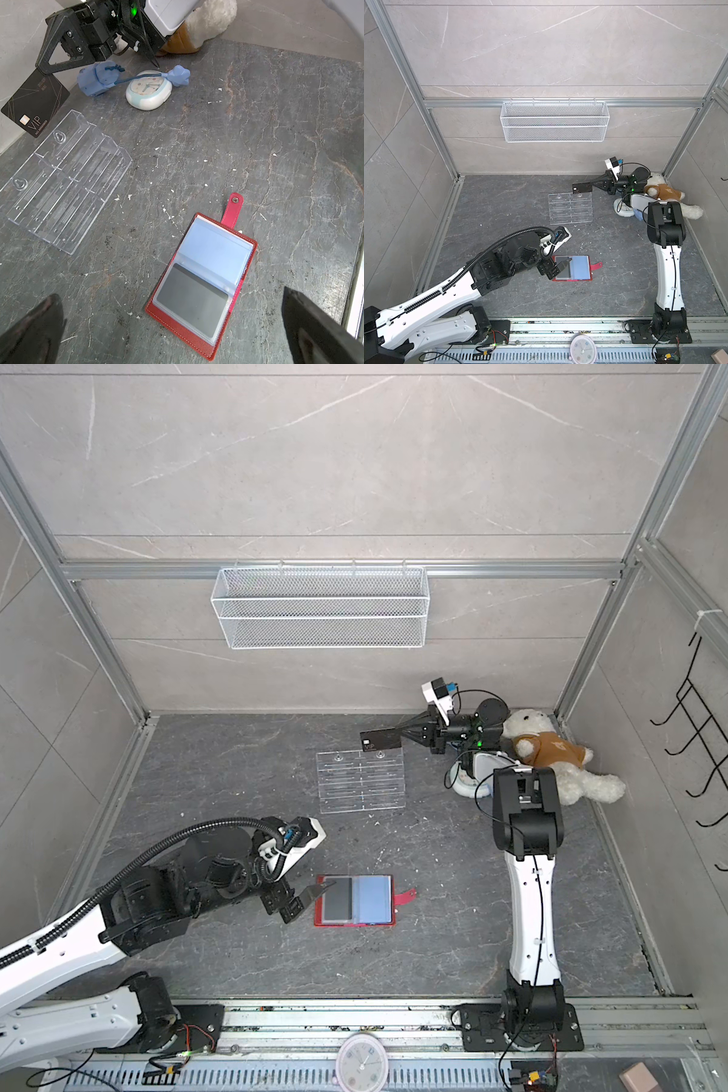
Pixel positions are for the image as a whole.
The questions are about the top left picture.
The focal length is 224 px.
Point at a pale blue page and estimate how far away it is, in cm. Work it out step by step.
Location: (215, 247)
Endpoints: (186, 233), (245, 265)
Size in the image = sqrt((245 - 186)^2 + (265 - 233)^2) = 67 px
Real size: about 9.5 cm
Distance from the camera = focal length * real size / size in the image = 224 * 9.5 / 67 = 31.8 cm
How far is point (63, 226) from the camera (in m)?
0.403
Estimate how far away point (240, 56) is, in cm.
57.6
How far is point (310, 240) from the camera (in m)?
0.331
